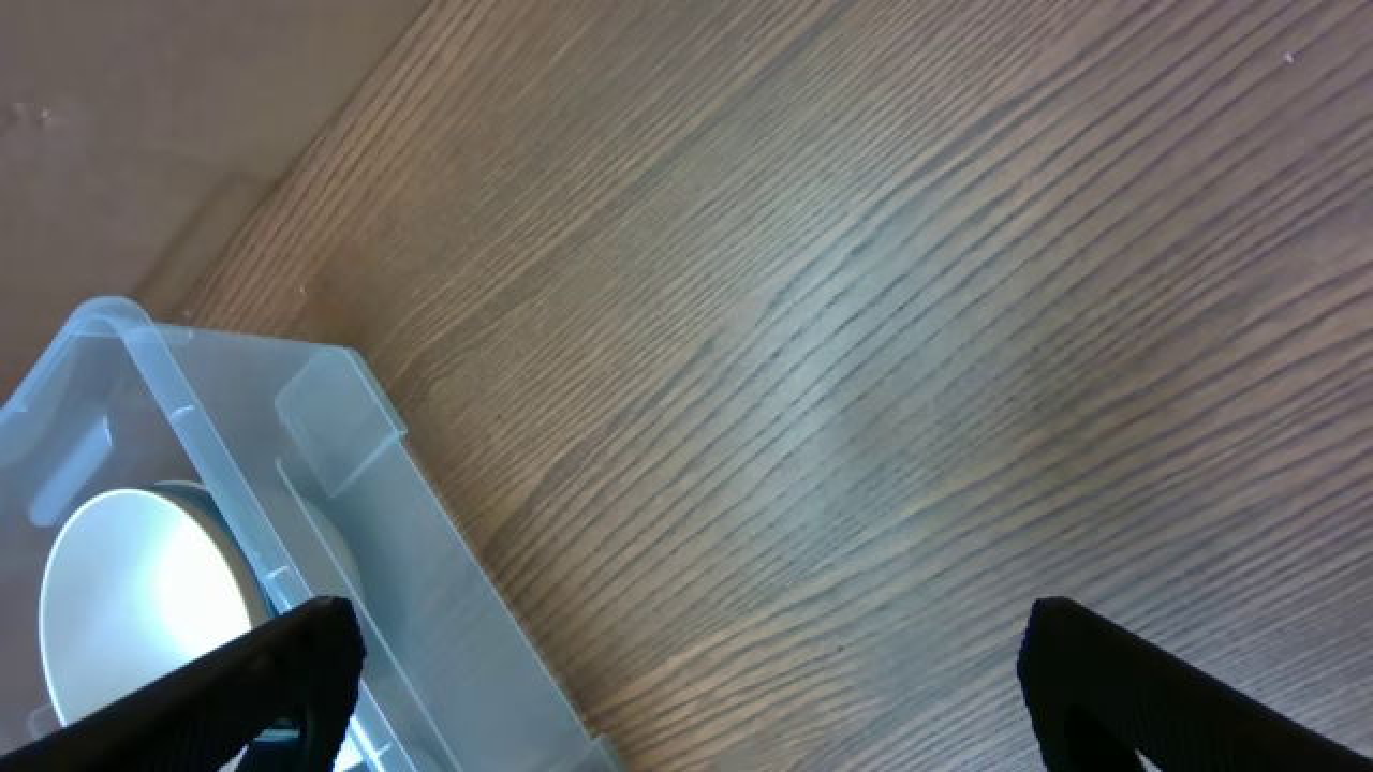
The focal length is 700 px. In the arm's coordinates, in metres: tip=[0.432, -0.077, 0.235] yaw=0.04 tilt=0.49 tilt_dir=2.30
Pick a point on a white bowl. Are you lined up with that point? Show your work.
White bowl: pixel (151, 599)
Spot straight below the gripper: (851, 433)
Gap right in the picture ≈ -0.373 m
Gap up in the picture ≈ -0.103 m
Picture right, in the arm's axes = (cos(yaw), sin(yaw)) = (cos(0.04), sin(0.04)) = (0.999, 0.040)
Picture up, in the arm's axes = (-sin(yaw), cos(yaw)) = (-0.040, 0.999)
Move = gap right × picture right + gap up × picture up = -0.373 × (0.999, 0.040) + (-0.103) × (-0.040, 0.999) = (-0.369, -0.118) m
New position = tip + move = (0.432, -0.077) + (-0.369, -0.118) = (0.063, -0.195) m
Length of the move = √((-0.369)² + (-0.118)²) = 0.387 m
Lined up (within 0.02 m)? 0.387 ≥ 0.02, so no
